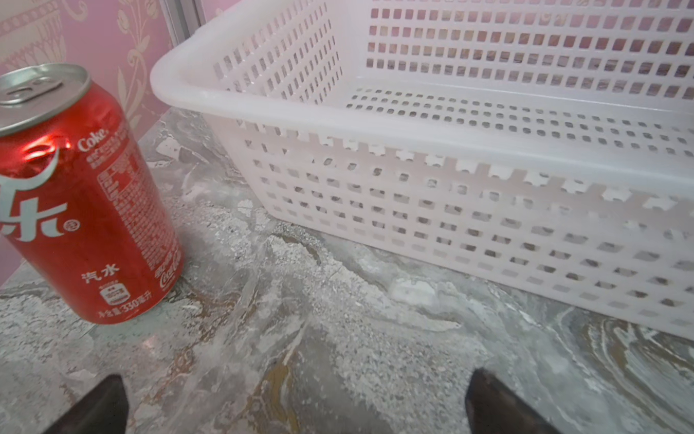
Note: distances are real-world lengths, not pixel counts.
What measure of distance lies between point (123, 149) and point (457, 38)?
0.277 metres

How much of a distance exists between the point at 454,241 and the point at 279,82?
6.12 inches

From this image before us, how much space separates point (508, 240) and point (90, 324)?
8.62 inches

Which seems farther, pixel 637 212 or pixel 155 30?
pixel 155 30

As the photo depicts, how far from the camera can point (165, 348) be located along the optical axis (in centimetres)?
17.4

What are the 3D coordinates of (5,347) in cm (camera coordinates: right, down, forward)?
(-18.8, 6.7, 16.9)

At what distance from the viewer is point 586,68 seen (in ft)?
0.963

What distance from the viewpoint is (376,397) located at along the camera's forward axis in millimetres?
166

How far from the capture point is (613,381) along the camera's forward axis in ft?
0.578

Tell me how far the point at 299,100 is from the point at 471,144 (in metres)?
0.184

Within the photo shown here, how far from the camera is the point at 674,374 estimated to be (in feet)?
0.589

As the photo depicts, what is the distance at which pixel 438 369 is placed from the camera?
0.175 metres

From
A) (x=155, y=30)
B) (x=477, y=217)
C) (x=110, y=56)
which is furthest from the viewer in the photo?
(x=155, y=30)

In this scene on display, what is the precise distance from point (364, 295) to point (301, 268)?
40mm

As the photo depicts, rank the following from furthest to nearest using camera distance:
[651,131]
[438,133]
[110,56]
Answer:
[110,56]
[651,131]
[438,133]

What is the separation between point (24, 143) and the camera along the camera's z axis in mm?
105

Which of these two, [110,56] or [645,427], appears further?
[110,56]

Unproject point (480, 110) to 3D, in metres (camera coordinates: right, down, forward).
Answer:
(0.109, -0.084, 0.303)

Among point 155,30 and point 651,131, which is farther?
point 155,30

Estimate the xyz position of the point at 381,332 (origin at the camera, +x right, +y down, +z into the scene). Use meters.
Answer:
(0.016, 0.055, 0.186)

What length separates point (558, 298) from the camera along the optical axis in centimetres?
19.0

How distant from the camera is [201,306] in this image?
19.1 cm

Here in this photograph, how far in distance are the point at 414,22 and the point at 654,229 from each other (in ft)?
0.776
